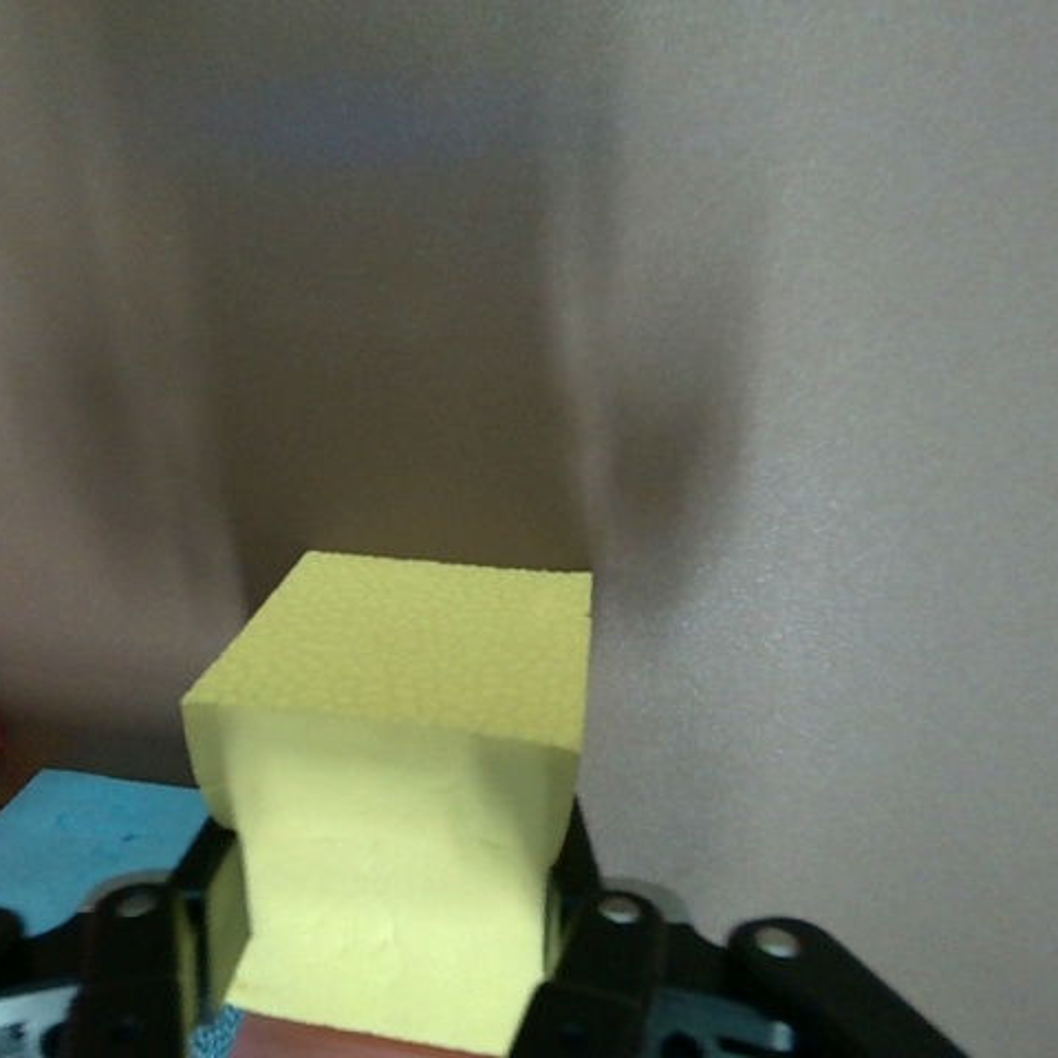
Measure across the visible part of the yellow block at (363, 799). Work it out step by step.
Physical size ~ 5.6 cm
Endpoints: (203, 787), (568, 816)
Size in the image = sqrt((568 - 203)**2 + (816 - 787)**2) = 366 px
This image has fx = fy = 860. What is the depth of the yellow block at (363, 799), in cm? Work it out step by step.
Distance from the camera = focal length * physical size / size in the image = 860 * 5.6 / 366 = 13.2 cm
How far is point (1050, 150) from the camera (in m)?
0.135
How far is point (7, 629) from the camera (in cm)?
20.1
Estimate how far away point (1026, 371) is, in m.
0.146
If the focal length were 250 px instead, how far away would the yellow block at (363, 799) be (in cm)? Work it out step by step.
Distance from the camera = focal length * physical size / size in the image = 250 * 5.6 / 366 = 3.8 cm
